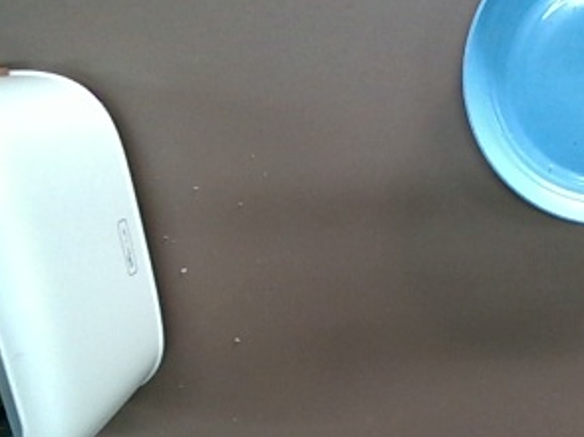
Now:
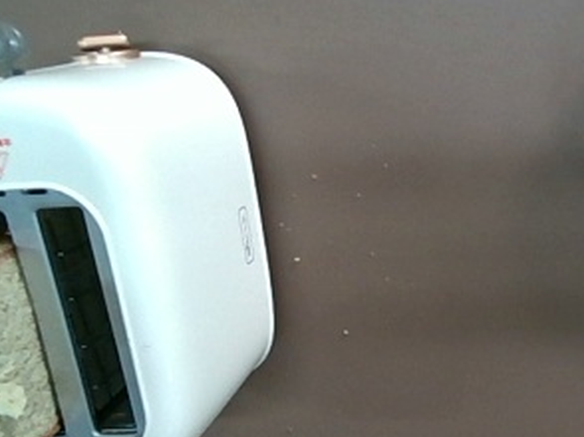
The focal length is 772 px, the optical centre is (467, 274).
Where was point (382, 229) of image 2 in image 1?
[266, 237]
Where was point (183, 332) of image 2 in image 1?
[58, 341]
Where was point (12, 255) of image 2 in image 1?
out of view
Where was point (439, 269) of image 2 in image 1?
[325, 273]
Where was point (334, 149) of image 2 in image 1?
[214, 161]
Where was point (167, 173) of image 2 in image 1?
[34, 185]
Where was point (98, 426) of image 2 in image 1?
out of view
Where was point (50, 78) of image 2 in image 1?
out of view
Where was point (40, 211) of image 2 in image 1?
out of view
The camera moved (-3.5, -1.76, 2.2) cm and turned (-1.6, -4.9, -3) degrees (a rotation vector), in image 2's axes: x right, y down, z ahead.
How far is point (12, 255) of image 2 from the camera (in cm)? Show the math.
In image 1: out of view, so can't triangulate
Depth by eye ≈ 38.9 cm
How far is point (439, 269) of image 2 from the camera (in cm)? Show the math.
In image 1: (325, 273)
Lens distortion: small
Without the rotation = (325, 273) rotated by (1.6, 4.9, 3) degrees = (393, 246)
Parallax in x = 393 - 439 = -46 px
Pixels from centre = 393 - 467 = -74 px
Depth = (focal length × move right - pixels from centre × move ahead) / parallax = (772 × (-3.5) - (-74) × 2.2) / (-46) = (-2702 - (-162.8)) / (-46) = -2539.2 / (-46) = 55.2 cm
